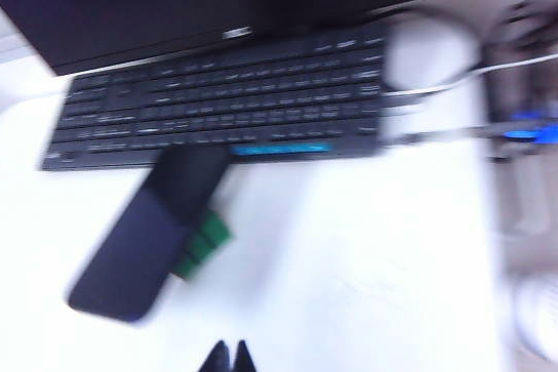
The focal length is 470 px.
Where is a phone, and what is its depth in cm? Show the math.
Position in the image: (150, 231)
Endpoints: (101, 315), (213, 146)
Size in pixels = √((213 - 101)² + (315 - 146)²) = 203 px
True size ≈ 16.3 cm
Distance from the camera = focal length · true size / size in pixels = 470 · 16.3 / 203 = 37.7 cm
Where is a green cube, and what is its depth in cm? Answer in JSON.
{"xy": [207, 235], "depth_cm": 40.0}
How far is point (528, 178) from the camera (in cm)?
41.4
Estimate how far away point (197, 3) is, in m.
0.466
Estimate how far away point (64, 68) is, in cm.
58.5
